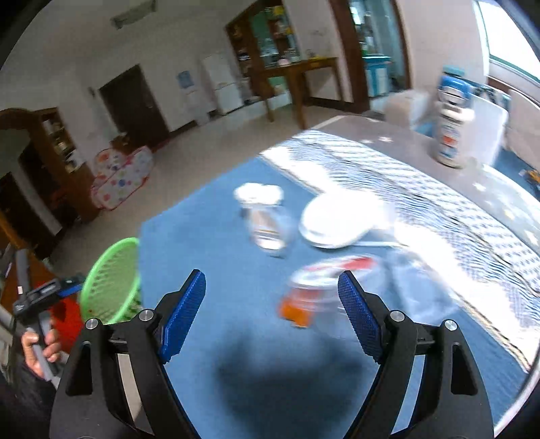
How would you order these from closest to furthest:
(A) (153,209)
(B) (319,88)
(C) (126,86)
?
(A) (153,209) < (B) (319,88) < (C) (126,86)

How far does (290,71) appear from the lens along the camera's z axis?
177.8 centimetres

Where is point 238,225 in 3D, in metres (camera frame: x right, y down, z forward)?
(-0.053, 0.011, 0.326)

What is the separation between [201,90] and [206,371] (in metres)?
4.814

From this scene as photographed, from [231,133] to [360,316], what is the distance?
310.3 centimetres

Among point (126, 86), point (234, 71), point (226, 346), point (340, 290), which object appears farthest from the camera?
point (234, 71)

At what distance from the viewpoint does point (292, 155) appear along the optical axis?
43.2cm

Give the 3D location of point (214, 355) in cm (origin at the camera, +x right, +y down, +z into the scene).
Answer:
(-6.3, 15.1, 18.7)

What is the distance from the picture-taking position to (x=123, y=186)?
2.326 metres

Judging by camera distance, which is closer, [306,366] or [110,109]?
[306,366]

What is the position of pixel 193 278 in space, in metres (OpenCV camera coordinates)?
(-0.041, 0.032, 0.100)

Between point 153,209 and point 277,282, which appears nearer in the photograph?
point 277,282

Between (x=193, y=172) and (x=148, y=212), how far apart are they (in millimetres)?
701

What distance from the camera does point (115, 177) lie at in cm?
220.8

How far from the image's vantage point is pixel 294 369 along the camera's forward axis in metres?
0.159

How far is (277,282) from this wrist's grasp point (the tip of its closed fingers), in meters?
0.114

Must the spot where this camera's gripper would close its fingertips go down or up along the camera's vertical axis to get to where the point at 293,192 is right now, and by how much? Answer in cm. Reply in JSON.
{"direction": "up", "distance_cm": 7.8}

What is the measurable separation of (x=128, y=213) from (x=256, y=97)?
11.806 feet

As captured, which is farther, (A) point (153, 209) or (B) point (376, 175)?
(A) point (153, 209)

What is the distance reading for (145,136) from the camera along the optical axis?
363.7 centimetres

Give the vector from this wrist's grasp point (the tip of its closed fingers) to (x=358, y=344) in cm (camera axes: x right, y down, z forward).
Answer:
(8.2, 8.4, 3.0)

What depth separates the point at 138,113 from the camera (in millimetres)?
3340

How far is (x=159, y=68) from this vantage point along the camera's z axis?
3042 millimetres

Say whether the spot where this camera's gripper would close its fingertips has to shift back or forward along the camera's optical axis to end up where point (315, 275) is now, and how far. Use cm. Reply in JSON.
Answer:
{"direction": "forward", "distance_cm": 4.4}

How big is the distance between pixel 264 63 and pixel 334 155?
15.154ft

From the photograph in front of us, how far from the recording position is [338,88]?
7.197 ft

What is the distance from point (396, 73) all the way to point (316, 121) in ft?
7.359
